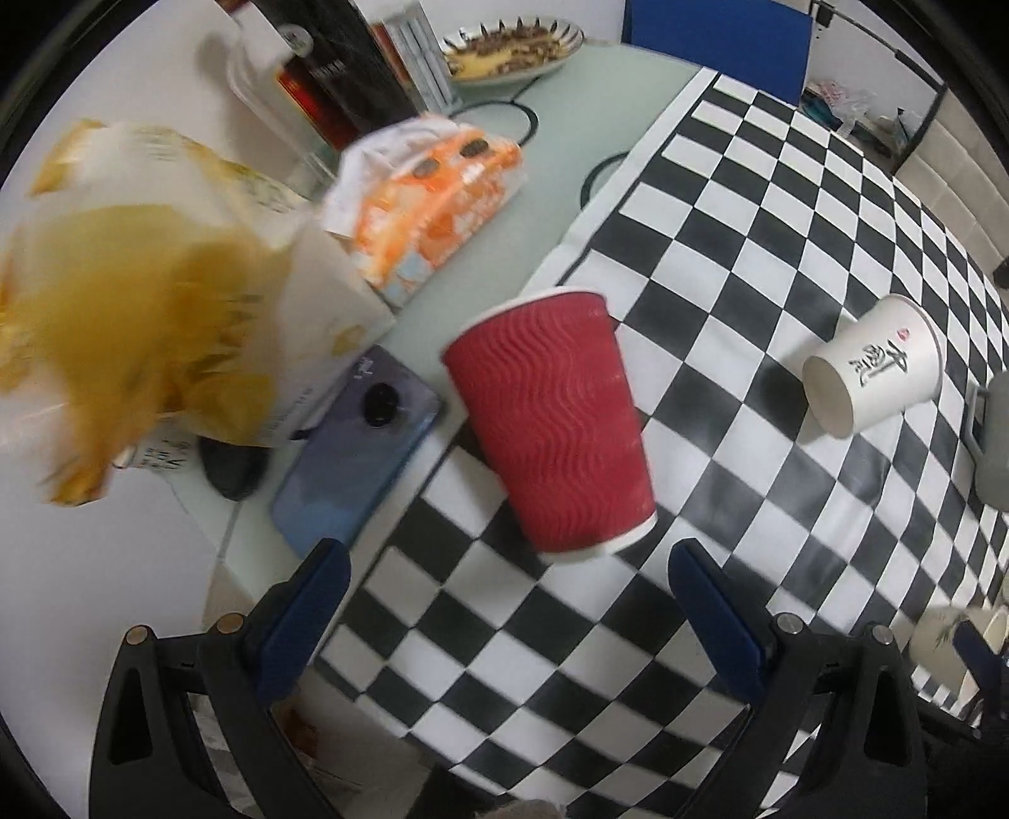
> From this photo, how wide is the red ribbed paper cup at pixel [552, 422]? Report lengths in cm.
7.6cm
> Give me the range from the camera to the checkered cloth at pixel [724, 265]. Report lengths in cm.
21.8cm
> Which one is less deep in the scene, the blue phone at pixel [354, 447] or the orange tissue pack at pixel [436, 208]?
The orange tissue pack
